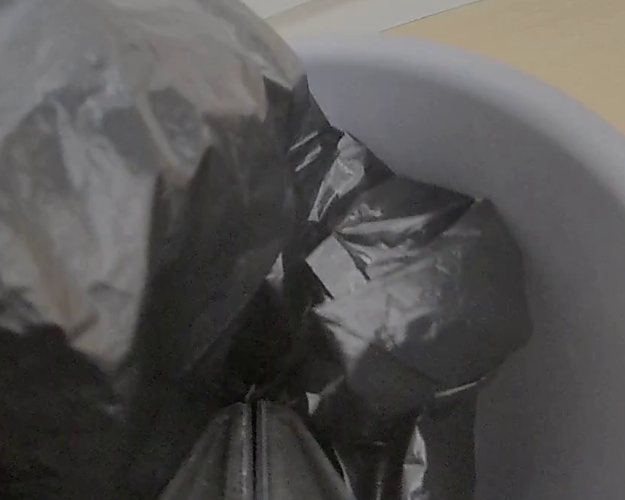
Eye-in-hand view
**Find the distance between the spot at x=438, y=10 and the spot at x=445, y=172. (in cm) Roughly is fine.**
about 44 cm

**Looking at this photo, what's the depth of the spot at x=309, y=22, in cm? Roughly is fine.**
about 41 cm

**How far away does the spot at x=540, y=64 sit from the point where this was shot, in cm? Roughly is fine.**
about 36 cm

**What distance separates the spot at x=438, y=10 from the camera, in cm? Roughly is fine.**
about 43 cm

